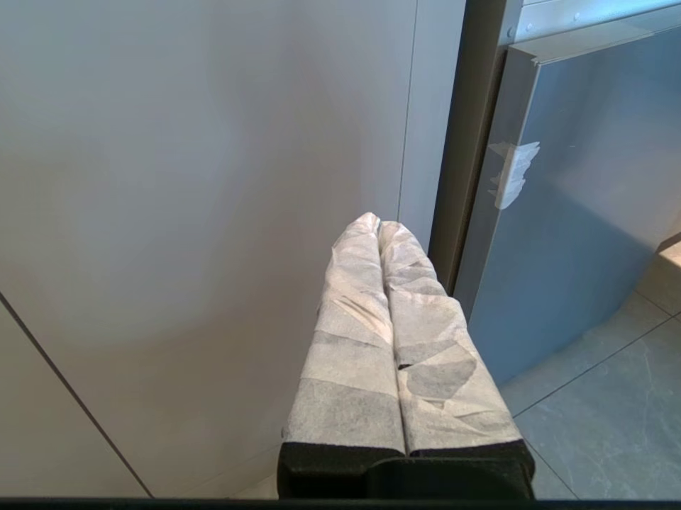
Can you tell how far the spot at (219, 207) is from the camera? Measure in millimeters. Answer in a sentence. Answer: The distance between the lens and the spot at (219, 207) is 467 millimeters.
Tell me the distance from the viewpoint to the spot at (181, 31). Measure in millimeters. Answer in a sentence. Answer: The camera sees the spot at (181, 31) at a depth of 354 millimeters.
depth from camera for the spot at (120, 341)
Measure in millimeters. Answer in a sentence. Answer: From where the picture was taken, the spot at (120, 341) is about 485 millimeters away.
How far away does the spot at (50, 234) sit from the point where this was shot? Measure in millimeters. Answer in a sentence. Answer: Relative to the camera, the spot at (50, 234) sits at a depth of 376 millimeters.
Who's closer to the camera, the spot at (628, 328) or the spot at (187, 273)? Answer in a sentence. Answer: Between the spot at (628, 328) and the spot at (187, 273), the one closer to the camera is the spot at (187, 273).
